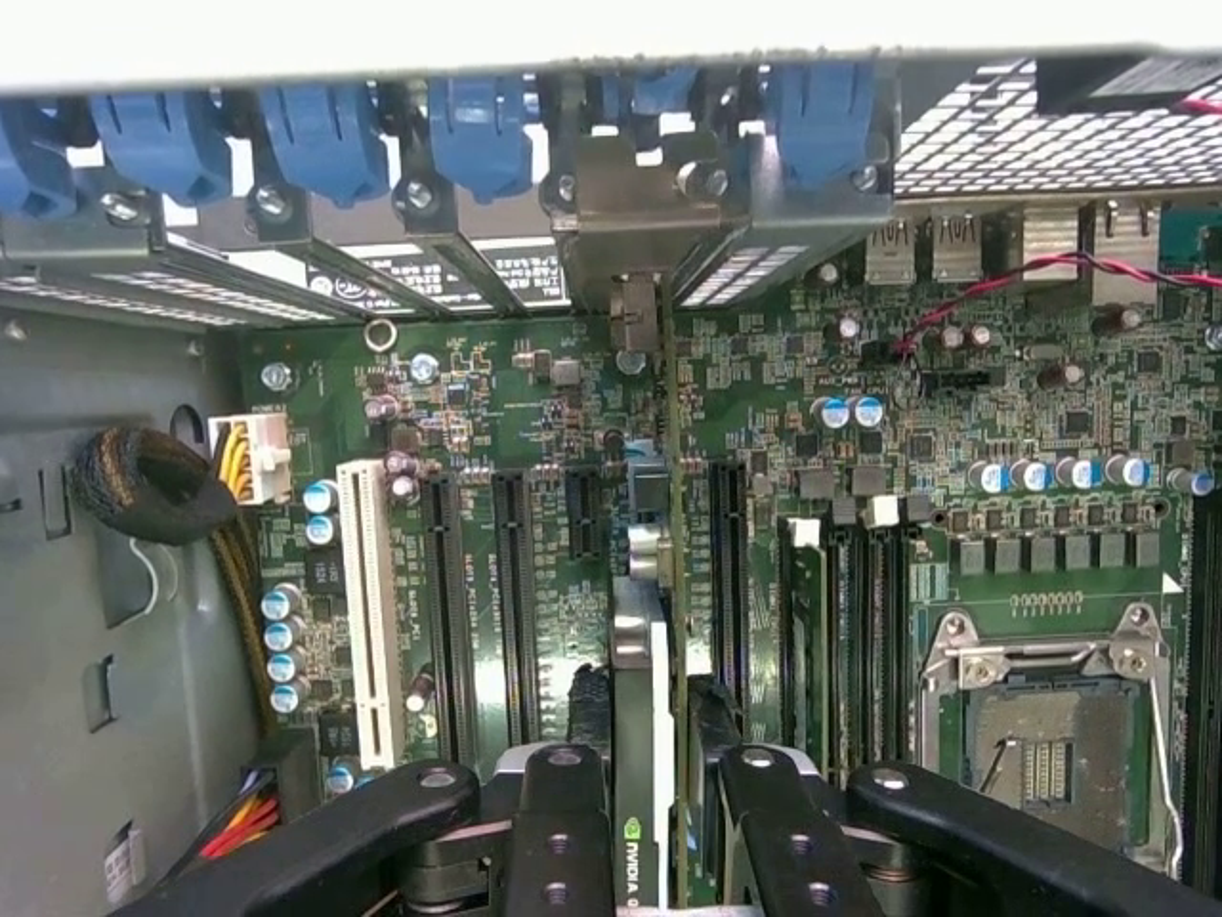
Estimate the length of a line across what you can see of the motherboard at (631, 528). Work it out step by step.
Actual size ≈ 26.5 cm
Opposite edges: (292, 498), (1190, 578)
Size in pixels = √((1190 − 292)² + (578 − 498)²) = 902 px
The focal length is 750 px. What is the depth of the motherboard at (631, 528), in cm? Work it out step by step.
Depth = focal length × actual size ÷ size in pixels = 750 × 26.5 ÷ 902 = 22.0 cm
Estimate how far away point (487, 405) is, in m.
0.214
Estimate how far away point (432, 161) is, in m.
0.100
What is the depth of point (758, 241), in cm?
11.4
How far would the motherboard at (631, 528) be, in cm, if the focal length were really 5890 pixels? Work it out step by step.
Depth = focal length × actual size ÷ size in pixels = 5890 × 26.5 ÷ 902 = 173.0 cm
